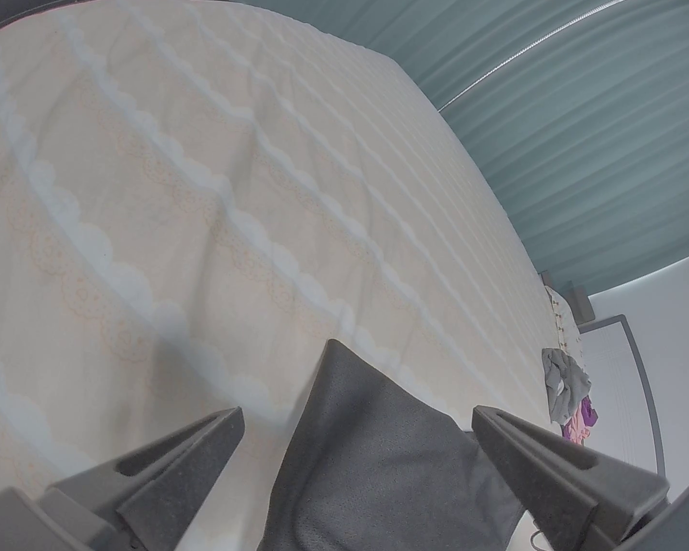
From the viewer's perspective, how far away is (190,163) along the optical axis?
0.454ft

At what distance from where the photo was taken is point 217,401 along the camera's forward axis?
10.3 cm

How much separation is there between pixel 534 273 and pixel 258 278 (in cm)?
139.7

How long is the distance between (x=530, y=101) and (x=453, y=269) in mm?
1386

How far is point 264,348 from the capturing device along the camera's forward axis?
130 mm

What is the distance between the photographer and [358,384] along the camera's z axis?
0.485 feet

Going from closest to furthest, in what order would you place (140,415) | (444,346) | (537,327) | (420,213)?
1. (140,415)
2. (444,346)
3. (420,213)
4. (537,327)

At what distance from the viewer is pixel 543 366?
57.9 centimetres

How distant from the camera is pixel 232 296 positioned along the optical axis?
5.08 inches

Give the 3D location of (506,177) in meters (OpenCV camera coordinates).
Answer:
(0.957, -0.599, 1.276)

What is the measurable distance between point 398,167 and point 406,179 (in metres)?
0.021

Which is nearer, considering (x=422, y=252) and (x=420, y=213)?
(x=422, y=252)

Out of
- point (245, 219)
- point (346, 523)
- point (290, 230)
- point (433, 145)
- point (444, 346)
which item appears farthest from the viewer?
point (433, 145)

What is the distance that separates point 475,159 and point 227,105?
1526 millimetres

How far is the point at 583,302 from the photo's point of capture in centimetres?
135.1

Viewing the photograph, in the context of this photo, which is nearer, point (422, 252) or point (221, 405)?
point (221, 405)

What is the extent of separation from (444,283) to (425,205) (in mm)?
128

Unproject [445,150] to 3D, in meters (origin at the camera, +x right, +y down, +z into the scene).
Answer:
(0.298, -0.381, 0.679)

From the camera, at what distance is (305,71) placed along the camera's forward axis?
0.969ft

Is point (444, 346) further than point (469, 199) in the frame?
No

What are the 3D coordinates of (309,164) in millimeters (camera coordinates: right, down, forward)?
(-32, -99, 215)

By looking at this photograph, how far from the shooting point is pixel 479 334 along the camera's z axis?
1.054ft

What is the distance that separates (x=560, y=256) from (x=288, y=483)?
200.8 centimetres
